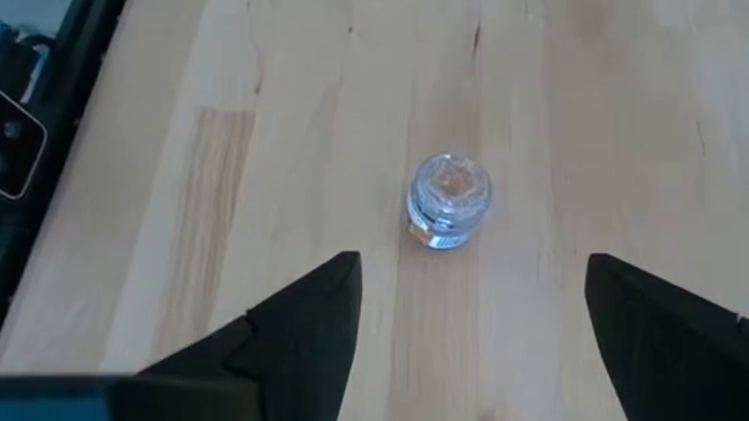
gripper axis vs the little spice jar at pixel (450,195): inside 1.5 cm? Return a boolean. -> False
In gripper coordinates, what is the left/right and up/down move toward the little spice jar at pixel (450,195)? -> Left 1 mm; down 32 mm
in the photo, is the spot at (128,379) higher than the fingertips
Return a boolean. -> False
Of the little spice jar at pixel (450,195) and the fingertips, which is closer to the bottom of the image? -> The fingertips
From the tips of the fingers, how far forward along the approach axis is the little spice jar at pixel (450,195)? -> 132 mm
